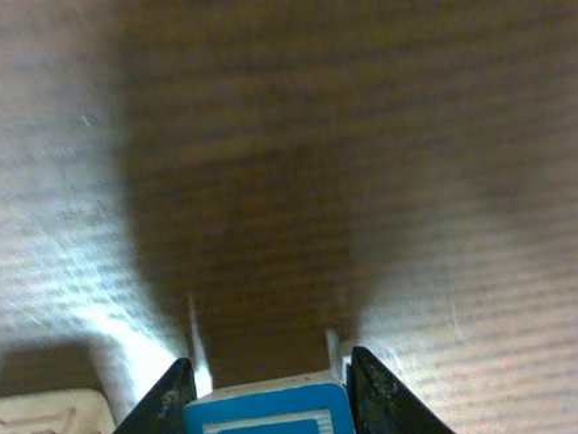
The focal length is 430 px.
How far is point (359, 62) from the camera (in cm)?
7.9
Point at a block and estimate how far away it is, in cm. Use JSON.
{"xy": [267, 426], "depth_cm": 6.8}
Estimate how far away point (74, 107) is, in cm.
8.0
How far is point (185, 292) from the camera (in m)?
0.095
